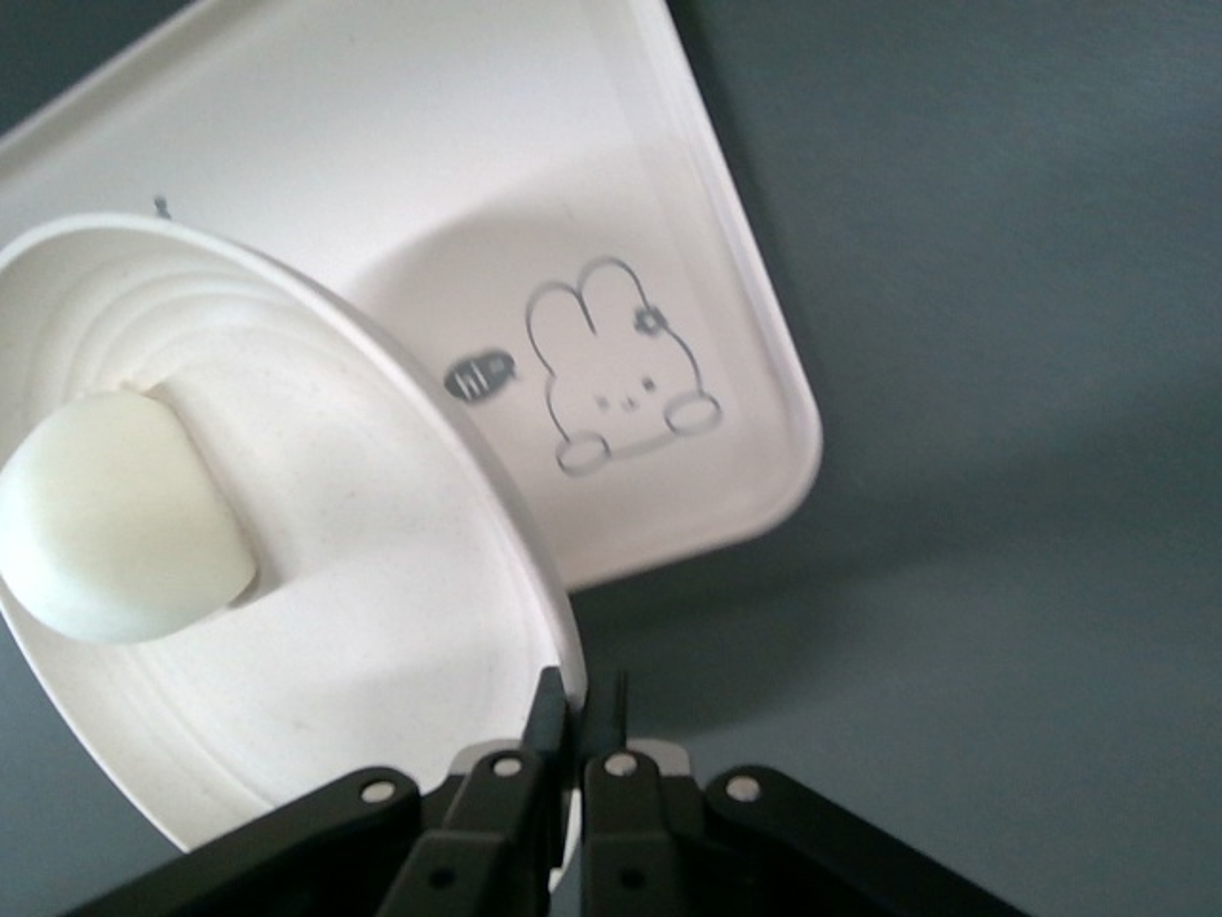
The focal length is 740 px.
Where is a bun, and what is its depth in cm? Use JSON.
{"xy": [115, 516], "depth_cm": 17.2}
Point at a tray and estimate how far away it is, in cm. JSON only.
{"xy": [631, 251], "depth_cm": 23.4}
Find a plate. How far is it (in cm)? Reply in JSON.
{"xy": [365, 652], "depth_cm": 19.1}
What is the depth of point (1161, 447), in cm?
21.8
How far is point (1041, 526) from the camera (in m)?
0.232
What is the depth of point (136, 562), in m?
0.174
